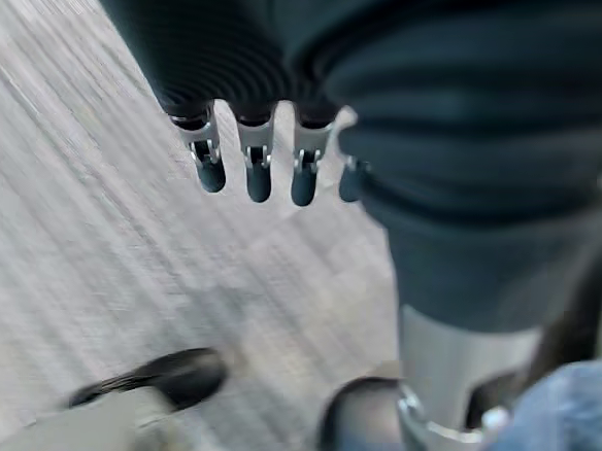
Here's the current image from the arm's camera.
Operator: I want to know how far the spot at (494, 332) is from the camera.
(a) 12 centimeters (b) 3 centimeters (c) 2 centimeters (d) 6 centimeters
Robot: d
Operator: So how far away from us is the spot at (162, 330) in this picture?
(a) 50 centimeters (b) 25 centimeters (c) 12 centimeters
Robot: a
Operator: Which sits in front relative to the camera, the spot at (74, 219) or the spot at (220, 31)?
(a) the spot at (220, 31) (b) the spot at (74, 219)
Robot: a
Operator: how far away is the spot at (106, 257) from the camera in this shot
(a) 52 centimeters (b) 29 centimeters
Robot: a
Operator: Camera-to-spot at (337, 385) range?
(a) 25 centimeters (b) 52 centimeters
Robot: b
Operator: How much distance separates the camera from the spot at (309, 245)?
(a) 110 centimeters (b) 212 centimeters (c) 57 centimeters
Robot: c
